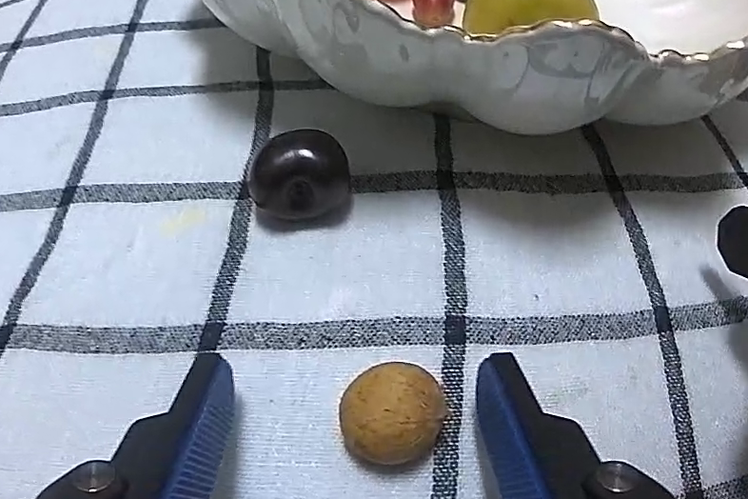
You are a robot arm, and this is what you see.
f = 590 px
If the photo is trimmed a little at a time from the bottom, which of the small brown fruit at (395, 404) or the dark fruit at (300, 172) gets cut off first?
the small brown fruit

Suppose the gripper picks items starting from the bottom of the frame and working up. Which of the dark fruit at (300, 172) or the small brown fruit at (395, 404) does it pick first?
the small brown fruit

